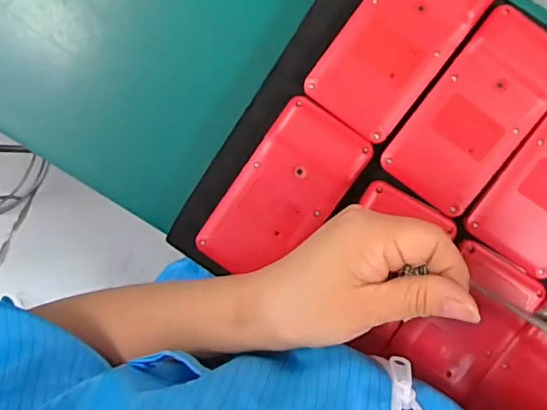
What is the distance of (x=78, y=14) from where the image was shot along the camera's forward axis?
381mm

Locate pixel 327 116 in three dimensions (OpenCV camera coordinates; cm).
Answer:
(3.3, -5.5, 31.6)

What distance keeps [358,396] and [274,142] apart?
15.5 cm

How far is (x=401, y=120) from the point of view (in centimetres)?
31.4

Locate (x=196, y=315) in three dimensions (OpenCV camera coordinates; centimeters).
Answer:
(-4.1, 5.9, 27.7)

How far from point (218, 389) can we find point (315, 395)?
1.74 inches

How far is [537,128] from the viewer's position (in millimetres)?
306

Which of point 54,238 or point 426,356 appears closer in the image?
point 426,356

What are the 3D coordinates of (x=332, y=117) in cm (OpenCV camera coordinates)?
(3.7, -5.4, 31.6)

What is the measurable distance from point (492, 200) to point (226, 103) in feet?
0.657

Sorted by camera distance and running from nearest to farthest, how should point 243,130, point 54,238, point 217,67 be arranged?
point 243,130, point 217,67, point 54,238

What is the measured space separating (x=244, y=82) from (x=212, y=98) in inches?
1.05

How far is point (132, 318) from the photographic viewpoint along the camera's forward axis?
288mm

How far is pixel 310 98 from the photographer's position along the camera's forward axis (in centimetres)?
31.6

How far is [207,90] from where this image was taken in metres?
0.389

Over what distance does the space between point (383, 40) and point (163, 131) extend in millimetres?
177

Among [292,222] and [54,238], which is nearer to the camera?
[292,222]

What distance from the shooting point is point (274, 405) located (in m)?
0.236

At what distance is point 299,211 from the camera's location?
12.85 inches

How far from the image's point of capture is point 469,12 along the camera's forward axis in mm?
299

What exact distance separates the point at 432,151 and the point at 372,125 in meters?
0.040

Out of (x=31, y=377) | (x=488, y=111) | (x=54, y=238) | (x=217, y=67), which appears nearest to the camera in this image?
(x=31, y=377)

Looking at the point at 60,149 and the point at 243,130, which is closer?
the point at 243,130
